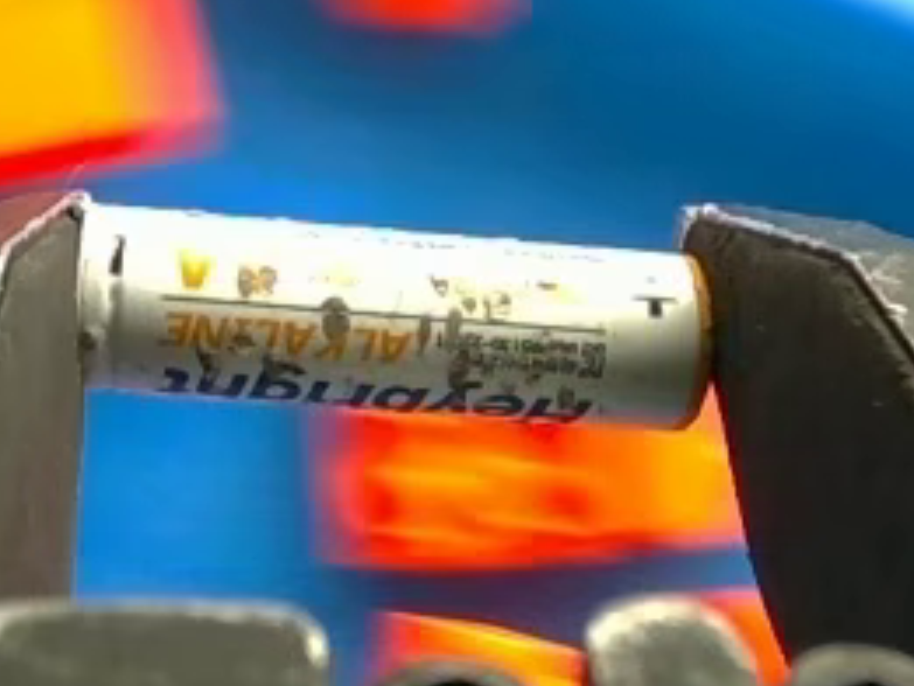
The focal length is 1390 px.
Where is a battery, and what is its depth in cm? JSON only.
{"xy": [390, 320], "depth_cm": 10.6}
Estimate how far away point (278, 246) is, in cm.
10.7
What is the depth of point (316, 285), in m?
0.106
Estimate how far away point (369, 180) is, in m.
0.201
